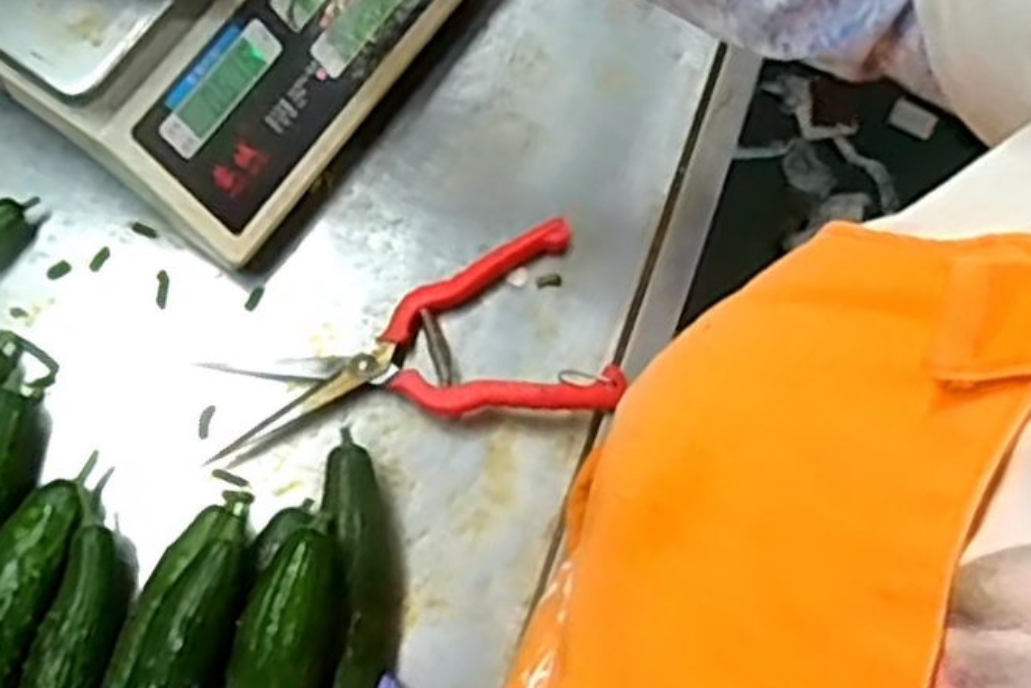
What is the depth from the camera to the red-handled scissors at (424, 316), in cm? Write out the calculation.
Edge pixels: (200, 366), (569, 229)
Actual span across the view ~ 20.4 cm
Apparent span = sqrt((569 - 200)**2 + (366 - 229)**2) = 394 px
Focal length ~ 1060 px
Distance = focal length * actual span / apparent span = 1060 * 20.4 / 394 = 54.9 cm
